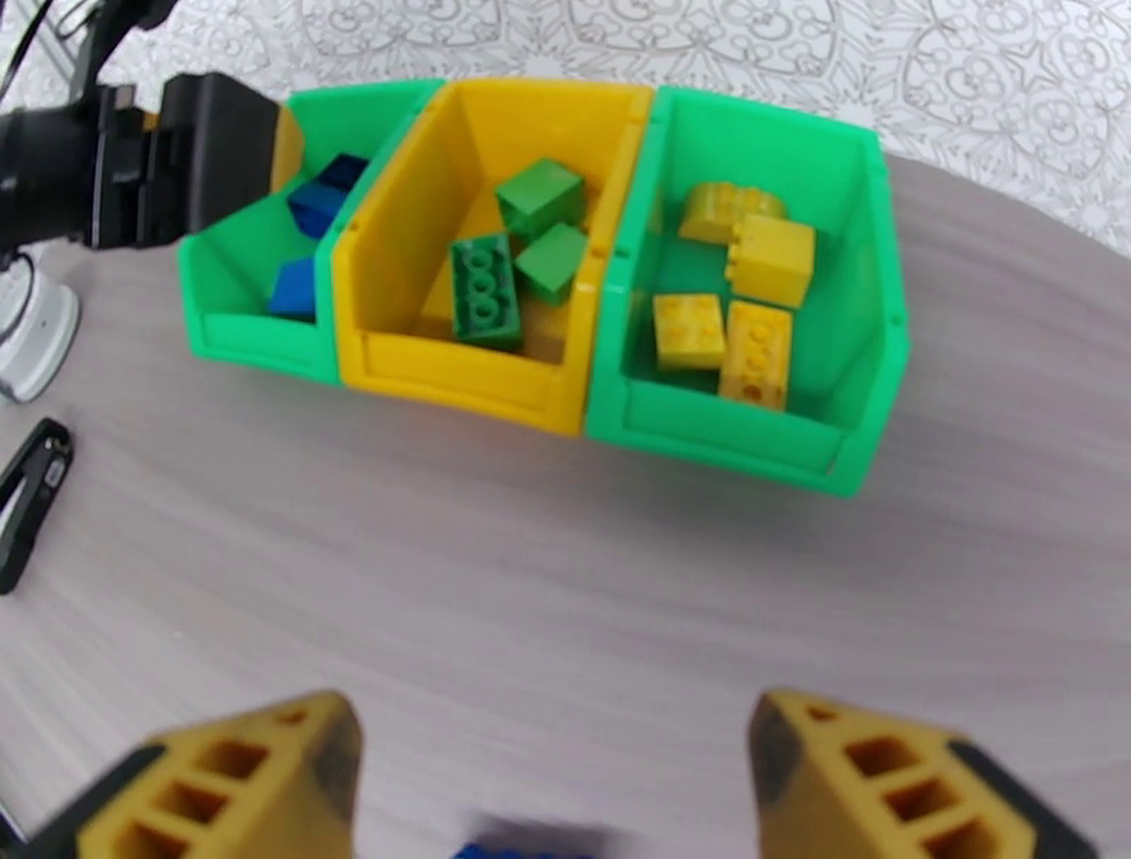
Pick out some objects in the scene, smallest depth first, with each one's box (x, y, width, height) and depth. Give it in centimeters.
1. green plastic bin: [585, 88, 325, 408], 23.7 cm
2. yellow toy brick: [725, 215, 91, 93], 26.7 cm
3. yellow toy brick: [718, 300, 74, 110], 27.0 cm
4. yellow toy brick: [653, 294, 72, 76], 27.0 cm
5. yellow plastic bin: [332, 79, 321, 356], 27.6 cm
6. green toy brick: [451, 233, 71, 116], 28.6 cm
7. yellow toy brick: [679, 182, 108, 62], 29.7 cm
8. green toy brick: [516, 223, 71, 82], 29.7 cm
9. blue toy brick: [267, 257, 50, 65], 29.7 cm
10. green toy brick: [496, 160, 89, 83], 29.8 cm
11. green plastic bin: [180, 79, 263, 305], 30.5 cm
12. blue toy brick: [317, 154, 52, 38], 34.6 cm

